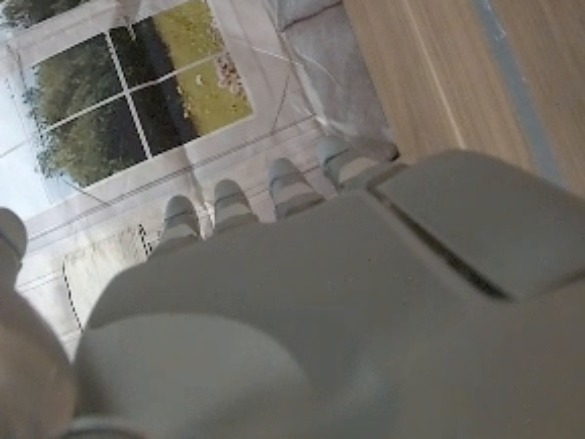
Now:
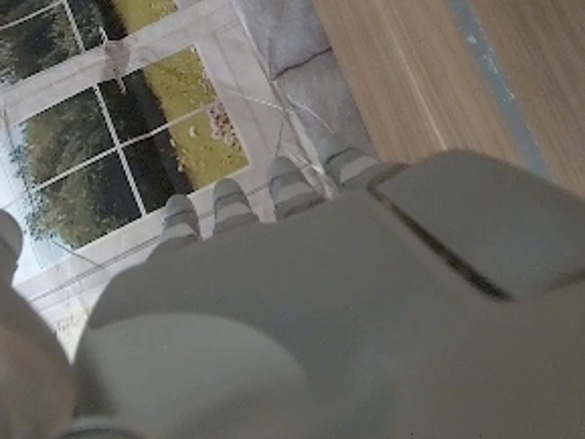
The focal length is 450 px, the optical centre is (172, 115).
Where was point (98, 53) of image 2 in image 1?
[109, 0]
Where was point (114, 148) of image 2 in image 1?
[122, 93]
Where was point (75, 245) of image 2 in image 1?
[83, 184]
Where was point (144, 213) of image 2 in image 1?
[150, 156]
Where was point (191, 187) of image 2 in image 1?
[196, 132]
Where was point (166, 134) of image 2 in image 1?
[174, 81]
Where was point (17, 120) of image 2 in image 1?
[30, 63]
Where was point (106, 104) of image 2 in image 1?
[115, 50]
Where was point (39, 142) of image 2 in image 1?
[51, 85]
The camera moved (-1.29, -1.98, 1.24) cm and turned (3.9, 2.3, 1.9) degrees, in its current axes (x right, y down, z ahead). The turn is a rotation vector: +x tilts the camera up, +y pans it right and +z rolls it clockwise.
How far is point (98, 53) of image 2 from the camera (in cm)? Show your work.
Same point in image 1: (109, 0)
Lens distortion: small, but non-square pixels can throw off triangulation
Estimated depth ≈ 52.4 cm
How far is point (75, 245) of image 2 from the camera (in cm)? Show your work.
Same point in image 1: (83, 184)
Lens distortion: small, but non-square pixels can throw off triangulation
Estimated depth ≈ 47.7 cm
